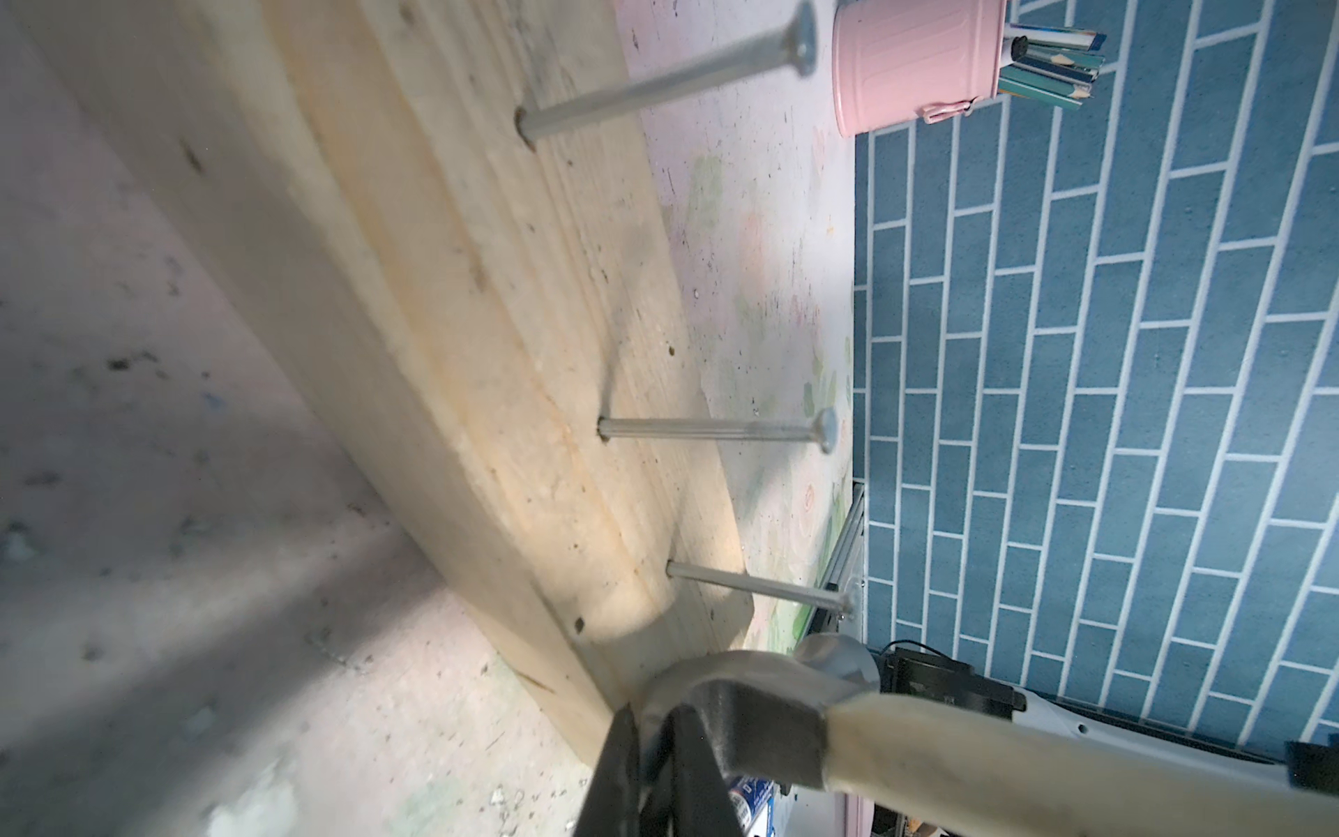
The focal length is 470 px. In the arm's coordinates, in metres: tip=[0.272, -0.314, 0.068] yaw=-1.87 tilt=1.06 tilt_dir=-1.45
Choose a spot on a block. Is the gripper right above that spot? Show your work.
Block: at (471, 326)
Where the gripper would land: (571, 680)
Offset right in the picture ~ -0.028 m
Offset up in the picture ~ 0.071 m
Picture right, in the arm's axes = (cos(yaw), sin(yaw)) = (cos(-1.87), sin(-1.87)) = (-0.295, -0.956)
Picture up, in the arm's axes = (-sin(yaw), cos(yaw)) = (0.956, -0.295)
Move = offset right * picture right + offset up * picture up = -0.028 * (-0.295, -0.956) + 0.071 * (0.956, -0.295) = (0.076, 0.006) m
New position = tip + move = (0.272, -0.314) + (0.076, 0.006) = (0.348, -0.308) m
Distance to move = sqrt(0.076**2 + 0.006**2) = 0.076 m
Lined up (within 0.02 m)? 0.076 >= 0.02, so no
